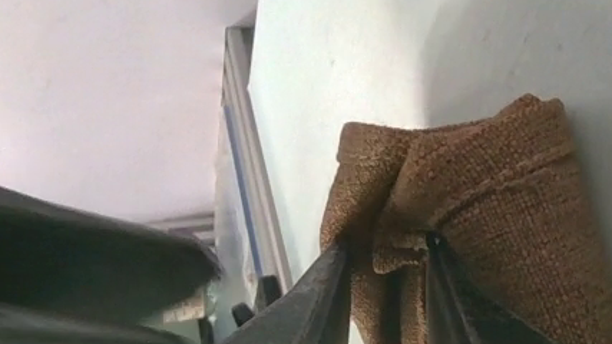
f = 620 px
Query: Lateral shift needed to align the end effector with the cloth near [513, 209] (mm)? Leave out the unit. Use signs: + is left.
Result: -24
